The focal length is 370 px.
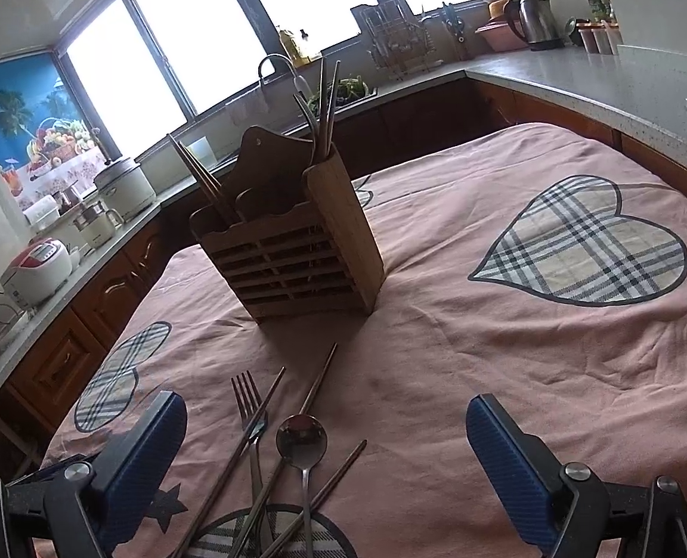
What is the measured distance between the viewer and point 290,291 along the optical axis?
0.35 m

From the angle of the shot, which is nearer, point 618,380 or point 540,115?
point 618,380

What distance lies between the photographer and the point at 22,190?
1388mm

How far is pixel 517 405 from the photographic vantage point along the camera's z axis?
19.1cm

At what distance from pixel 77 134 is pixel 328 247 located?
2.52 m

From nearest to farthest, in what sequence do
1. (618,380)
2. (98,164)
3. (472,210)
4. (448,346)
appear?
1. (618,380)
2. (448,346)
3. (472,210)
4. (98,164)

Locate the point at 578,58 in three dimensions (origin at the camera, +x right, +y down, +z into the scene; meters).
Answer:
(0.647, -0.602, 0.712)

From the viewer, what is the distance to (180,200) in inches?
60.25

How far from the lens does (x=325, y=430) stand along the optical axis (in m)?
0.24

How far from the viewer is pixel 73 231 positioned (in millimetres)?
1430

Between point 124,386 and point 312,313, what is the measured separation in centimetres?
26.7

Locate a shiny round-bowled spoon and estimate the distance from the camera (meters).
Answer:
(302, 440), 0.219 meters

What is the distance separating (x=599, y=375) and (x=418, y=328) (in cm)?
14.7

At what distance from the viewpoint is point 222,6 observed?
1636 mm

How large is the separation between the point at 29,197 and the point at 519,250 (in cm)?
222.2

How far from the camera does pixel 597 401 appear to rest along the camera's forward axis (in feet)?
0.54

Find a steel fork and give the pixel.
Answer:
(255, 473)

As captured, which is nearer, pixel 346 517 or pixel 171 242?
pixel 346 517

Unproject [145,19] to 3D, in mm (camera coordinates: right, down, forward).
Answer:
(-1223, -1679, 1648)
